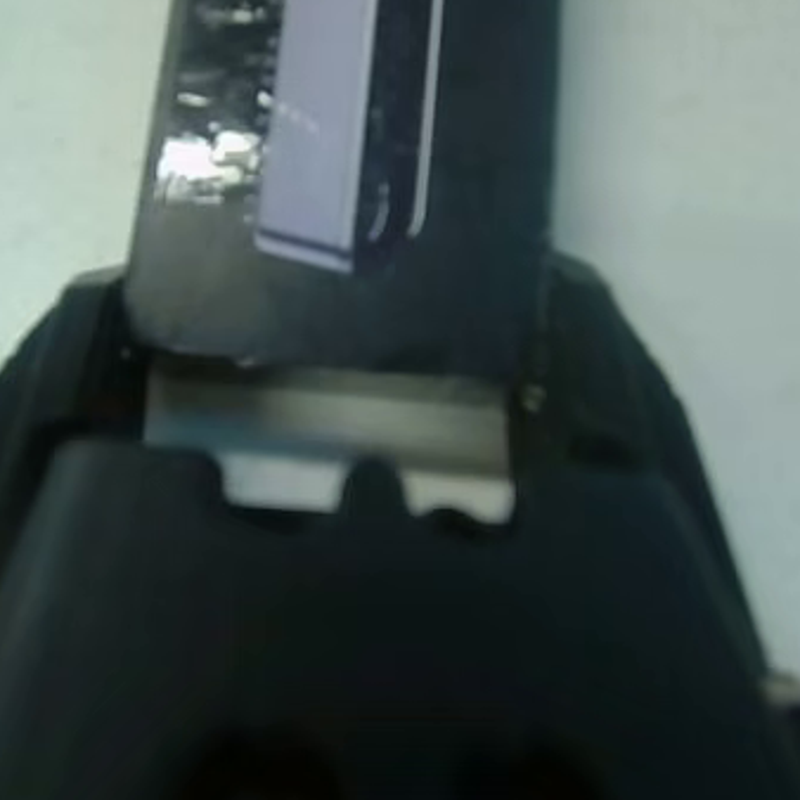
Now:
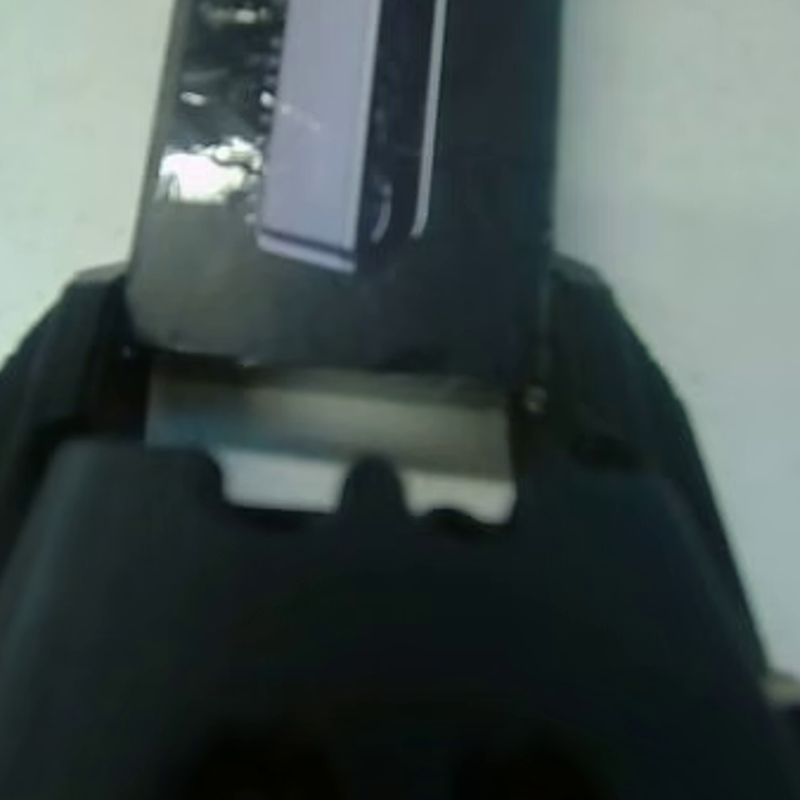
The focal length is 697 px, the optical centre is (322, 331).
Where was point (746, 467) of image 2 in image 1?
[704, 348]
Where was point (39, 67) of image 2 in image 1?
out of view
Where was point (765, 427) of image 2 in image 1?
[726, 314]
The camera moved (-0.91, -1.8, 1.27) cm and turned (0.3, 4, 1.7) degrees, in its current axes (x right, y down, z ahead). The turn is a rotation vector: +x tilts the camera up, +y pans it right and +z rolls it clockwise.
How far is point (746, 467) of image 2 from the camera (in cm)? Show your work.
Same point in image 1: (704, 348)
Lens distortion: small
Without the rotation = (704, 348) rotated by (-0.3, -4, -1.7) degrees = (643, 341)
Disparity in y = 341 − 467 = -126 px
Pixels from centre = 341 − 331 = 10 px
Depth = (focal length × move down − pixels from centre × move ahead) / disparity = (697 × (-1.8) − 10 × 1.27) / (-126) = (-1254.6 − 12.7) / (-126) = -1267.3 / (-126) = 10.1 cm
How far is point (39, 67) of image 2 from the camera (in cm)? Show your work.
Same point in image 1: out of view, so can't triangulate
Estimated depth ≈ 12.9 cm
